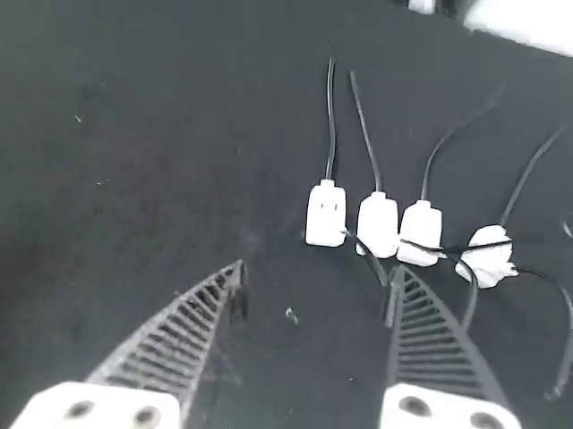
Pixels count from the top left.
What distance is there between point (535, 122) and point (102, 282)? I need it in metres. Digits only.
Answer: 0.403
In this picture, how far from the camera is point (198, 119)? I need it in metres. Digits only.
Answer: 0.347
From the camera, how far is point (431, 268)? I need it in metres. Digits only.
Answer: 0.342
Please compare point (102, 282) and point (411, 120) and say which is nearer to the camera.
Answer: point (102, 282)
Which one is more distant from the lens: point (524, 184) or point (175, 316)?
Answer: point (524, 184)
